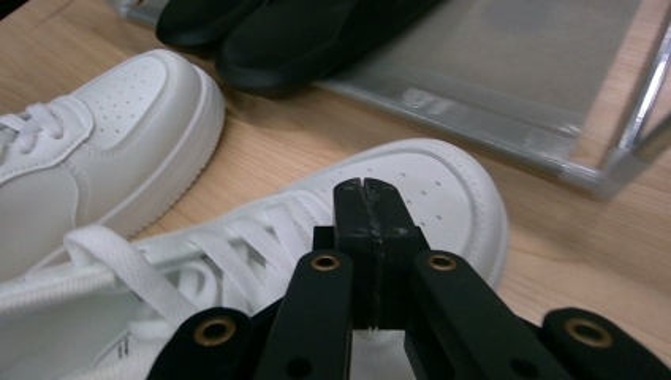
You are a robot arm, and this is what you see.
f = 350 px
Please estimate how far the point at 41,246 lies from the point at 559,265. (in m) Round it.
0.27m
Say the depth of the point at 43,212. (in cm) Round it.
18cm
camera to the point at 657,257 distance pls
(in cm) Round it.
16cm
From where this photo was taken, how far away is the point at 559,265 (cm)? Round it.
17cm
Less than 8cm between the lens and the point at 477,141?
no
